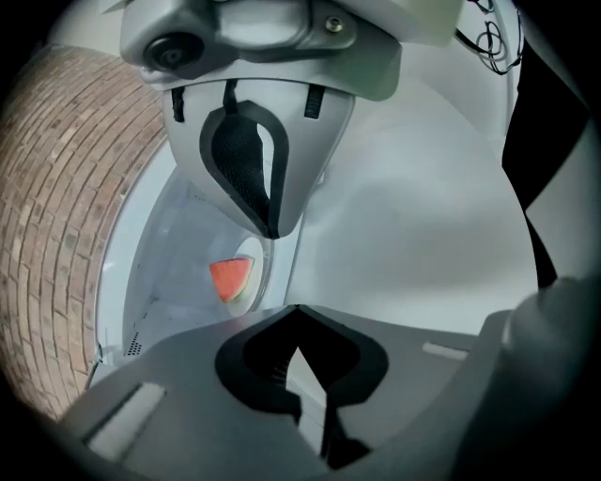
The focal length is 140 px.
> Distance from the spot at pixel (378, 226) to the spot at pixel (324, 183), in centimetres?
13.6 cm
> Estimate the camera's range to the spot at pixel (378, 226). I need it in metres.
0.154 m
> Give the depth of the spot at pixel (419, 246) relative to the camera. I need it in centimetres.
11.6 cm
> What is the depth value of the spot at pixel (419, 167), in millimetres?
136 mm
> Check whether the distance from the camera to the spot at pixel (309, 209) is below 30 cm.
Yes
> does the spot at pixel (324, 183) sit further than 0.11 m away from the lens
Yes
